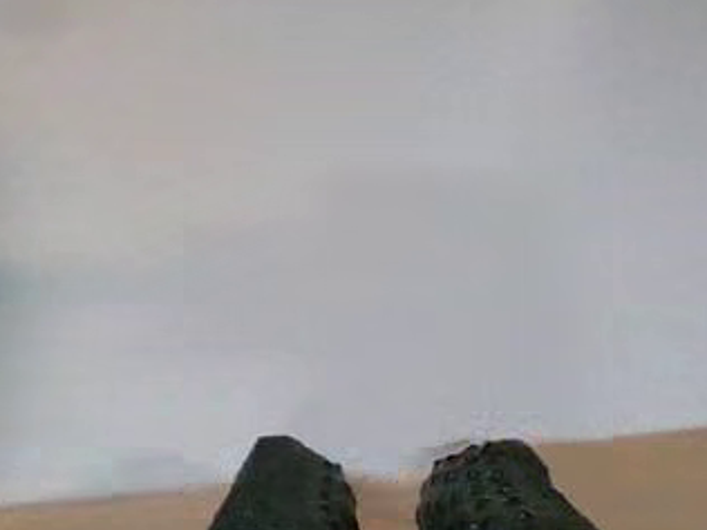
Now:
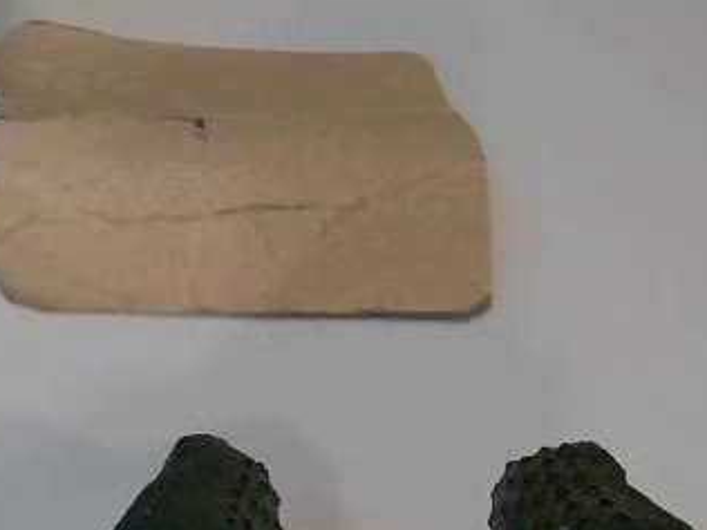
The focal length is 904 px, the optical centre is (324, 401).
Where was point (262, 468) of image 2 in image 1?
on the gripper
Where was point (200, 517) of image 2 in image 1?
on the gripper
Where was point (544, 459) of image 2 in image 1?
on the gripper
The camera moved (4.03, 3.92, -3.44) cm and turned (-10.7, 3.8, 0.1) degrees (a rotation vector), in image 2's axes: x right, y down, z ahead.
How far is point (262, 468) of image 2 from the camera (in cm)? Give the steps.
Same point in image 1: it moves with the camera, so can't triangulate
Depth by eye: about 10.3 cm
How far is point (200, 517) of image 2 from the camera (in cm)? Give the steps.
Same point in image 1: it moves with the camera, so can't triangulate
Depth by eye: about 7.9 cm
